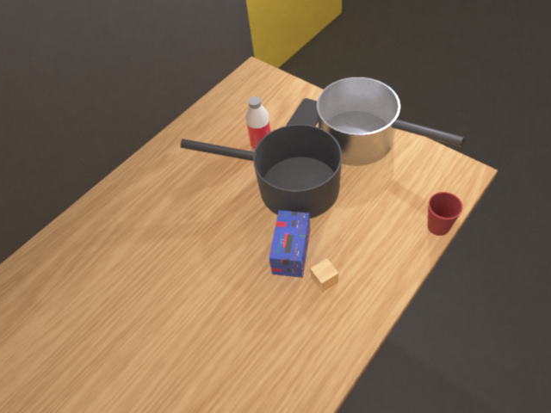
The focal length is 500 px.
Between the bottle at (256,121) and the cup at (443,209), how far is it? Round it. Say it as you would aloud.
Forty-eight centimetres
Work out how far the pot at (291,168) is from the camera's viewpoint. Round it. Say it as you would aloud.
One hundred twenty-four centimetres
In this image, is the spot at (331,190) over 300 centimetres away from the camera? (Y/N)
N
